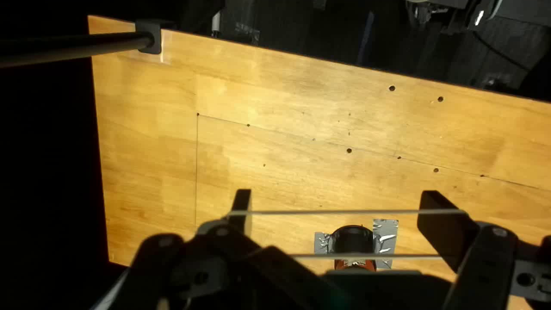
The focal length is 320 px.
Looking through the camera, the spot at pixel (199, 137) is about sixty-four centimetres away.
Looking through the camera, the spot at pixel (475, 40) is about one hundred twenty-four centimetres away.
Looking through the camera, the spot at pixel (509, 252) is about ten centimetres away.
